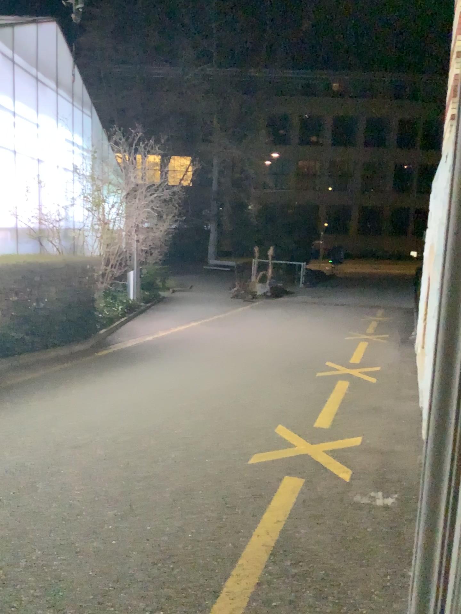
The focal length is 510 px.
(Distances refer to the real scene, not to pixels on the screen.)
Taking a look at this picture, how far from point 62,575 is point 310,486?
1.77m

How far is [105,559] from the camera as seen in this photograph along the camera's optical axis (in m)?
2.79

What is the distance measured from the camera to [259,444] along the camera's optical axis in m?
4.44

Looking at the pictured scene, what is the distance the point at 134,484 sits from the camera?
3.65m

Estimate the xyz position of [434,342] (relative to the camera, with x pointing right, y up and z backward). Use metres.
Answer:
(0.37, -0.08, -0.91)

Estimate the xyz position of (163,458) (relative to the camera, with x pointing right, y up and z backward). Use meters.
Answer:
(-0.54, -1.28, -4.12)

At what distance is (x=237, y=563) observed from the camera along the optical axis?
2.78 metres

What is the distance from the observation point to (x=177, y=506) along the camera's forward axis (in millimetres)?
3369

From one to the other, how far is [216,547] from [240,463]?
1.16 meters

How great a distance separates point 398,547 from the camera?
116 inches

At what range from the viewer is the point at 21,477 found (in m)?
3.71

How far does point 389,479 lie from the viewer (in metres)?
3.79

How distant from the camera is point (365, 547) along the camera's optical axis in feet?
9.61

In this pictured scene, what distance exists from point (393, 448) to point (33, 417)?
11.0 ft

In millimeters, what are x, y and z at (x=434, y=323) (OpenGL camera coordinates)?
(362, -42, -899)
